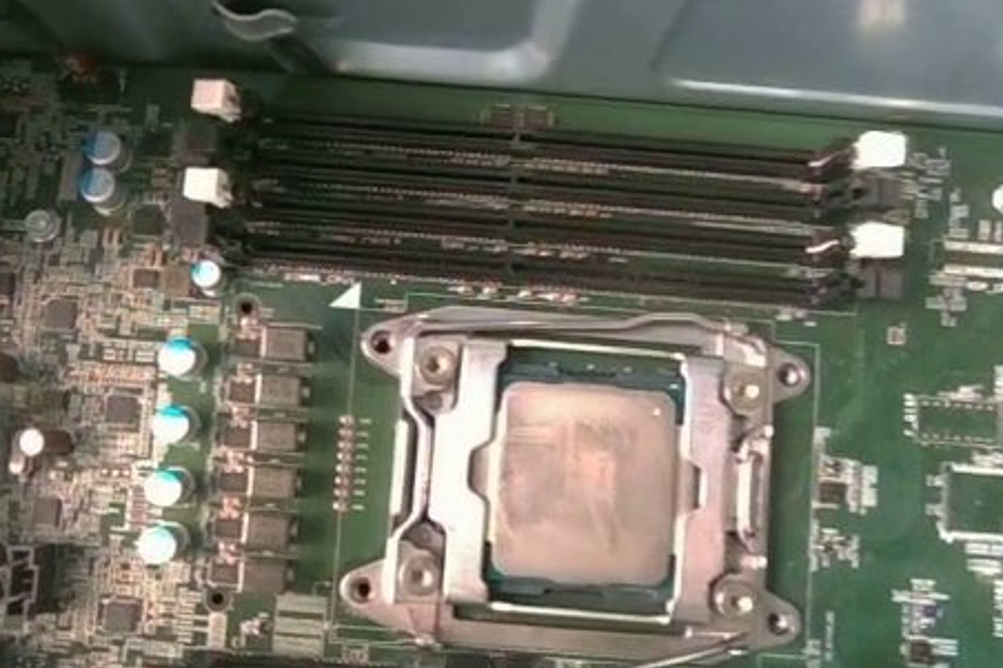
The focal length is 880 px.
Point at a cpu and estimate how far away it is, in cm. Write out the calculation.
Position in the image: (584, 493)
Edge pixels: (577, 585), (585, 385)
Apparent span = √((585 - 577)² + (585 - 385)²) = 200 px
True span ≈ 4.3 cm
Depth = focal length × true span / apparent span = 880 × 4.3 / 200 = 18.9 cm
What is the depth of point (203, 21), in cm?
19.1
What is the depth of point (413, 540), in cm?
19.5
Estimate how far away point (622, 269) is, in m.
0.203
